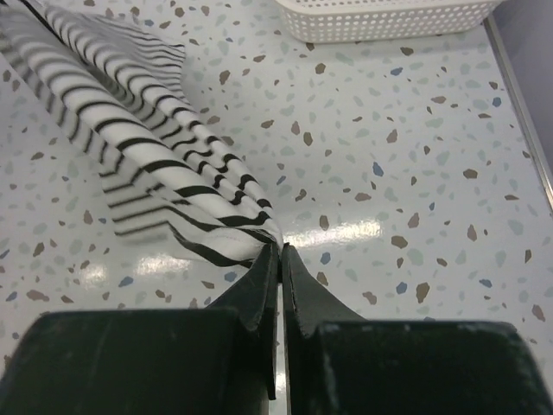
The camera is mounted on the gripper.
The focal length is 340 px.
Q1. Find the depth of the point at column 346, row 72. Report lengths in millimetres. Answer in JSON.
A1. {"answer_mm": 490}

Q2. How far is the point at column 448, row 309 located from the point at column 505, row 240 (millimetres)? Answer in JSON.
A2. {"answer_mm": 117}

Q3. Work out how far the point at column 28, row 202 is from the point at column 346, row 72. Report lengths in millimetres. Answer in JSON.
A3. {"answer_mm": 479}

Q4. How far into the scene is the point at column 505, row 240, counting from the camera (millimetres)? Answer in JSON.
A4. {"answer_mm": 428}

Q5. What's the camera's distance to the point at column 518, row 45 (millimetres)? Answer in JSON.
A5. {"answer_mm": 502}

Q6. Where along the depth axis is the point at column 28, row 202, counting from the camera (millimetres)? Answer in JSON.
A6. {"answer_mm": 458}

